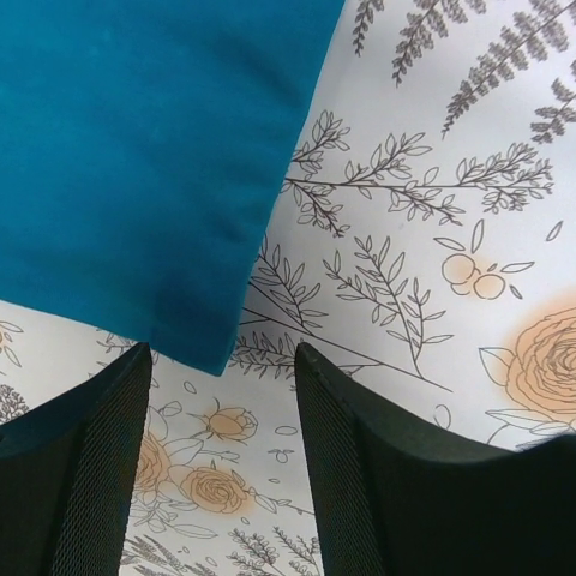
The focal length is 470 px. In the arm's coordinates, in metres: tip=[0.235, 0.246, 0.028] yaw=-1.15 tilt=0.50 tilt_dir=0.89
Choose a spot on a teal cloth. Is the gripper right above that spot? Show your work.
Teal cloth: pixel (72, 159)
Going straight down, the gripper lands at: (230, 335)
Gap right in the image ≈ -0.051 m
Gap up in the image ≈ 0.058 m
Image right, in the arm's axes = (cos(yaw), sin(yaw)) = (cos(-1.15), sin(-1.15)) = (0.408, -0.913)
Image up, in the arm's axes = (-sin(yaw), cos(yaw)) = (0.913, 0.408)
Move = gap right × image right + gap up × image up = -0.051 × (0.408, -0.913) + 0.058 × (0.913, 0.408) = (0.032, 0.070) m
Goal = tip + move = (0.235, 0.246) + (0.032, 0.070) = (0.267, 0.316) m
Length of the move = √(0.032² + 0.070²) = 0.077 m
Lined up (within 0.02 m)? 0.077 ≥ 0.02, so no
